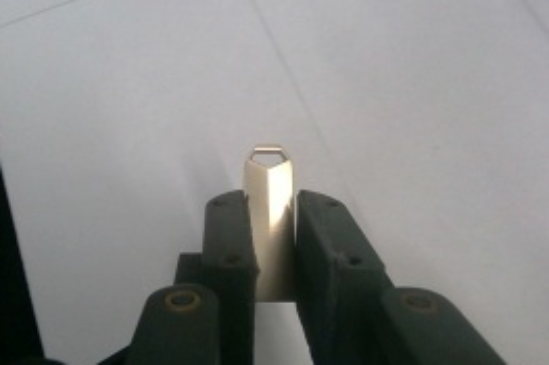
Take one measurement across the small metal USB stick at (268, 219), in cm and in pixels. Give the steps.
Real span: about 3.2 cm
Endpoints: (268, 147), (268, 301)
Span in pixels = 301 - 147 = 154 px
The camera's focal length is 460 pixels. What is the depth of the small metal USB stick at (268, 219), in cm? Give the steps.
Depth = focal length * real span / span in pixels = 460 * 3.2 / 154 = 9.6 cm
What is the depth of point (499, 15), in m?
0.166
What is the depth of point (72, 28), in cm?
17.6
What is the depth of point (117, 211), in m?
0.153
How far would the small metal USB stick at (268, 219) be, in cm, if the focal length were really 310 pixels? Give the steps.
Depth = focal length * real span / span in pixels = 310 * 3.2 / 154 = 6.4 cm
